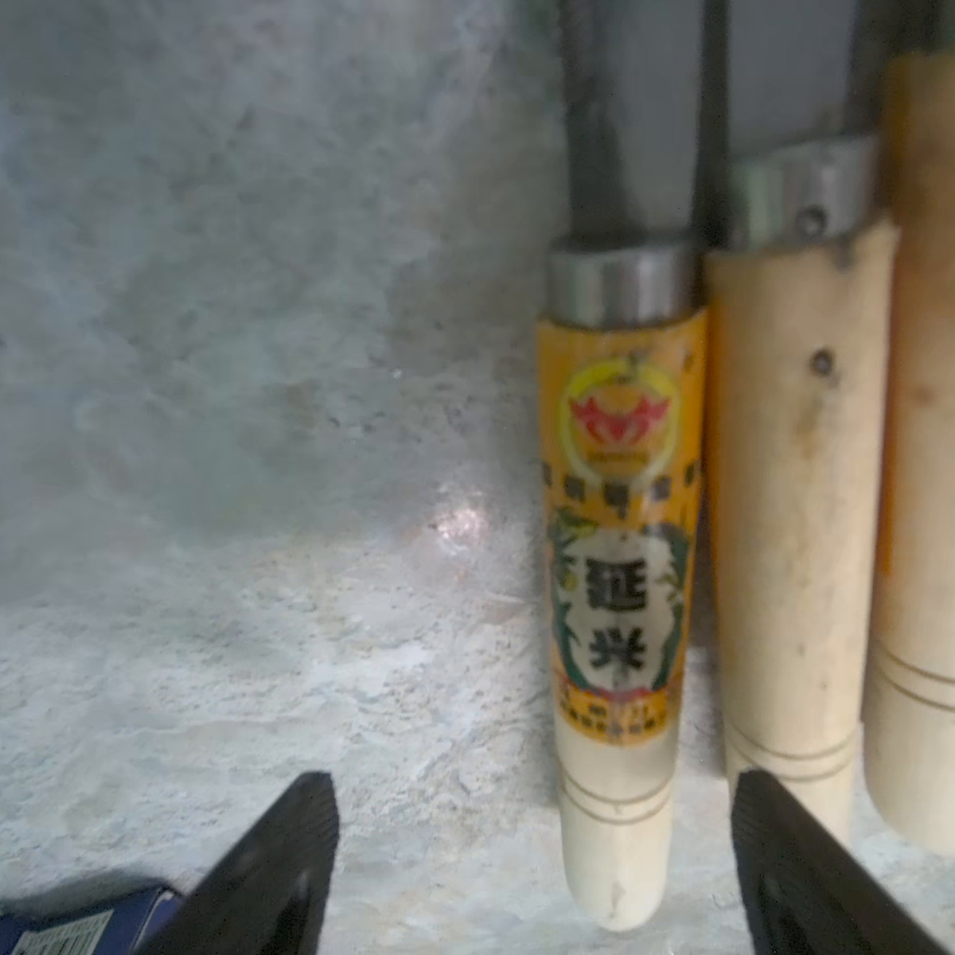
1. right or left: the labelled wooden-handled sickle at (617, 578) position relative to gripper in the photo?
Right
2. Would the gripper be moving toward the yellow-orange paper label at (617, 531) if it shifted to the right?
Yes
